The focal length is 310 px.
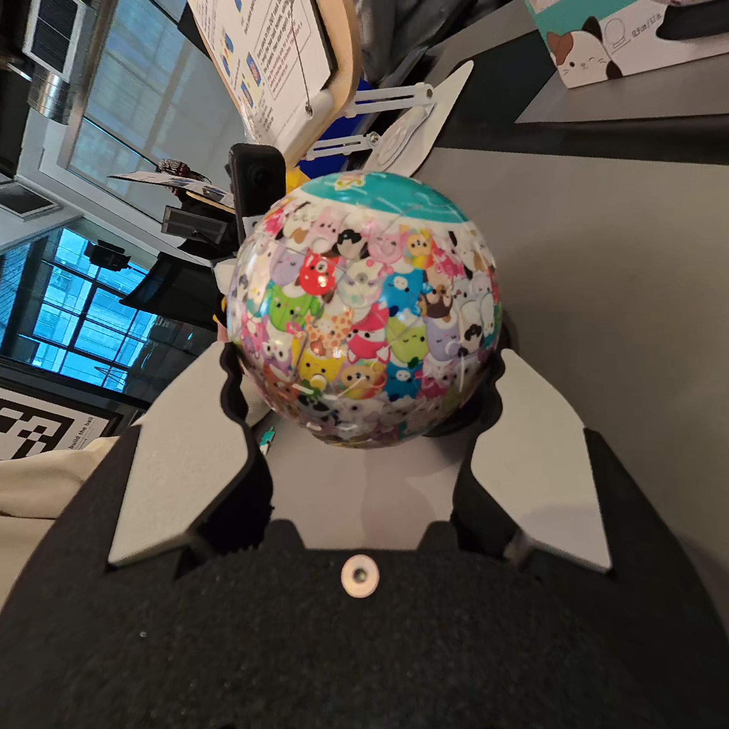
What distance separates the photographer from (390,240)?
0.098 meters

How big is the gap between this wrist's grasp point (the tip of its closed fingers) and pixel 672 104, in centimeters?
19.8

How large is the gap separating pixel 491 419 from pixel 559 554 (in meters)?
0.038

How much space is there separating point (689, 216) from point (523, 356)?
8.5cm

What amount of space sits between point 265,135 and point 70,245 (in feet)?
20.321

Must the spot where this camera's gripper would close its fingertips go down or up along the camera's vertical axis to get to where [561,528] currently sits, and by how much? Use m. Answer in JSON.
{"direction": "down", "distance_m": 0.042}

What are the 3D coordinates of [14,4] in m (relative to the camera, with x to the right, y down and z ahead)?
(-3.208, -3.298, 2.801)

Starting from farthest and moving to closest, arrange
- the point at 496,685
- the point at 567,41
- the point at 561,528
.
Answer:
the point at 567,41 > the point at 561,528 > the point at 496,685

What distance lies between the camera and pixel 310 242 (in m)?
0.099

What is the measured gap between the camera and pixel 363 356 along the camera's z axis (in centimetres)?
9.8

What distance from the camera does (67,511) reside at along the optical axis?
0.201ft

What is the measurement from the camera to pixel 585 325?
14.2 cm

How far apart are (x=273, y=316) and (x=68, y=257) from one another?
6682 millimetres

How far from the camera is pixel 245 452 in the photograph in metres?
0.074

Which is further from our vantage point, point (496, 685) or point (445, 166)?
point (445, 166)

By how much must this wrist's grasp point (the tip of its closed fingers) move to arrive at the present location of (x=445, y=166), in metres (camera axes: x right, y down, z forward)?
(0.085, -0.196, 0.176)

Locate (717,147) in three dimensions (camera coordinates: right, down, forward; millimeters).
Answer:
(151, -93, 131)

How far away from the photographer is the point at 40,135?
370.3 cm

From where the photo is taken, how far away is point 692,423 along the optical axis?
102 millimetres

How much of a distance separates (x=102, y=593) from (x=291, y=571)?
3.1 cm

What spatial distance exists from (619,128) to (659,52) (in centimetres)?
3.6

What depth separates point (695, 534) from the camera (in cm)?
9.1

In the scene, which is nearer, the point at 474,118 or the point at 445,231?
the point at 445,231

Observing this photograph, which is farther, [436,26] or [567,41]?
[436,26]

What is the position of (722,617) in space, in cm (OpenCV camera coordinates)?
(9.6, 6.8, 8.2)

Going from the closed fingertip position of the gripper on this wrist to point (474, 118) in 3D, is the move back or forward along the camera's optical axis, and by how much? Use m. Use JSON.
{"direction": "forward", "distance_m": 0.172}

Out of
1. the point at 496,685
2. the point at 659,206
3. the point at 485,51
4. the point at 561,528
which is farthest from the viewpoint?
the point at 485,51
